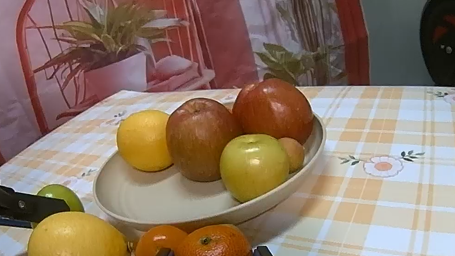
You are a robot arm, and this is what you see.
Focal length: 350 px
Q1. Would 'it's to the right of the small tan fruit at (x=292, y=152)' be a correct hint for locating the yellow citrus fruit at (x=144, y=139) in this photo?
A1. no

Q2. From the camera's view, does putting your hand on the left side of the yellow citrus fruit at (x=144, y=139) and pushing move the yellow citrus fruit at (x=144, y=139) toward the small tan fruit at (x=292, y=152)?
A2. yes

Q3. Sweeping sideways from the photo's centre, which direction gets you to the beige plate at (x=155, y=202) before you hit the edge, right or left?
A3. left

